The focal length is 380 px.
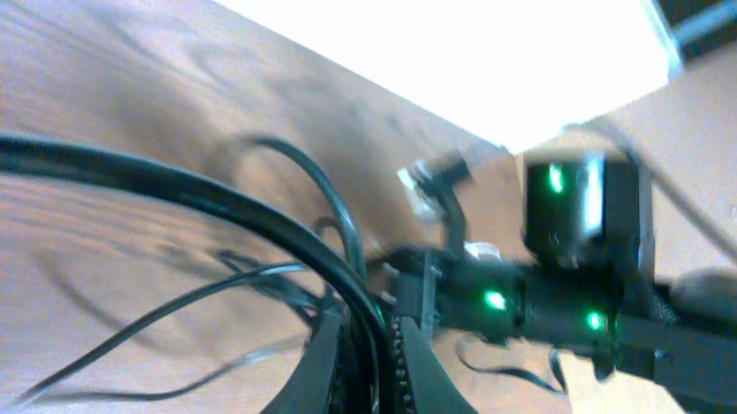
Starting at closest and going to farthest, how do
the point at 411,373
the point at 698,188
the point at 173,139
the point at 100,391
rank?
1. the point at 411,373
2. the point at 100,391
3. the point at 173,139
4. the point at 698,188

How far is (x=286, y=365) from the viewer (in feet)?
1.318

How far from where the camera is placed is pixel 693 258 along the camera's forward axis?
26.66 inches

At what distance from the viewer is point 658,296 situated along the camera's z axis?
0.208 meters

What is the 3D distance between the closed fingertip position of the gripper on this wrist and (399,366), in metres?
0.022

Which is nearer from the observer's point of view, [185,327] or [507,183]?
[185,327]

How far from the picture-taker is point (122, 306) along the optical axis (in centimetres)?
31.9

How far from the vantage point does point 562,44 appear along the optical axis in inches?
24.92

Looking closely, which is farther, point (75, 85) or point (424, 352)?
point (75, 85)

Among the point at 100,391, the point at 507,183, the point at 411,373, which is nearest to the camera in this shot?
the point at 411,373

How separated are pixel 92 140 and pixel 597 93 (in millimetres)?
871

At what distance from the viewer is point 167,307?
1.121 ft

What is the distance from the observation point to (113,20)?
38.6 cm

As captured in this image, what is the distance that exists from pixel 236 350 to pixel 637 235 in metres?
0.351

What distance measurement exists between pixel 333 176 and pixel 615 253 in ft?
1.245

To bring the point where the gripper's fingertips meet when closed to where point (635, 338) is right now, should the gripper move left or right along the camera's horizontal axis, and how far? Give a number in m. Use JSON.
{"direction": "right", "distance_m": 0.137}

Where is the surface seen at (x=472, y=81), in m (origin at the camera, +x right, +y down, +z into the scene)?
(0.191, -0.239, 0.702)

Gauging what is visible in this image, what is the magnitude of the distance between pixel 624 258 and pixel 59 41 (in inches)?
19.34

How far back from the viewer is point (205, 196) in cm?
6.1

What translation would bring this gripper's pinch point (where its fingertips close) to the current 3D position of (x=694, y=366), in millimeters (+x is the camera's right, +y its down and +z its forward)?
(150, 40, 76)

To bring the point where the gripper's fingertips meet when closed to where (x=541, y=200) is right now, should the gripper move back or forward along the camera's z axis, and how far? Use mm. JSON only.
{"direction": "forward", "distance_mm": 130}

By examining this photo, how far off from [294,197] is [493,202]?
0.514 meters

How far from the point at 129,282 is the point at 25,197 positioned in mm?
103

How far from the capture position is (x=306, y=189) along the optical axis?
491 millimetres

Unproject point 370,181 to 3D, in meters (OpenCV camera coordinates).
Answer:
(-0.002, -0.041, 0.580)

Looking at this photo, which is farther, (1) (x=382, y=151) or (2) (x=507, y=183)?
(2) (x=507, y=183)

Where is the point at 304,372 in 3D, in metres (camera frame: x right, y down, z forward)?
(-0.012, 0.029, 0.066)
